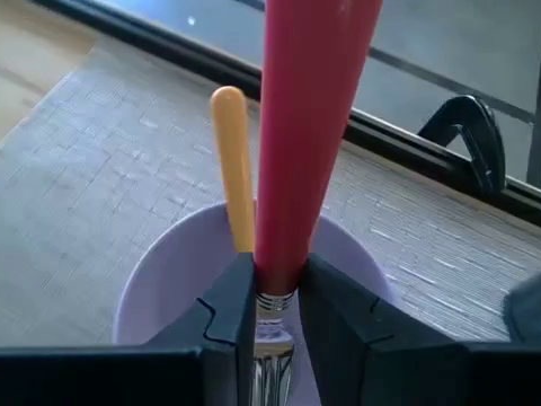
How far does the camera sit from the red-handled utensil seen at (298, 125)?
~6 centimeters
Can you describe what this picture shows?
A black gripper holds a utensil with a red handle over a round purple container that has a yellow-orange handle sticking out of it, on a pale textured surface beside a window-like frame.
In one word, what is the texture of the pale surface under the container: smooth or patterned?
Patterned
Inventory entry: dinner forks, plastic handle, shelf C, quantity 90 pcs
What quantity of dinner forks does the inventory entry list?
90 pcs
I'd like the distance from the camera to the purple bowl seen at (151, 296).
~20 centimeters
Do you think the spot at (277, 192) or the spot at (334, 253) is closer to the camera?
The spot at (277, 192)
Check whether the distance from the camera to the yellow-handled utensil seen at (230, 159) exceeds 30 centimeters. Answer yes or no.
No
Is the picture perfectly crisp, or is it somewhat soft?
The picture is somewhat soft, with fine details slightly blurred.
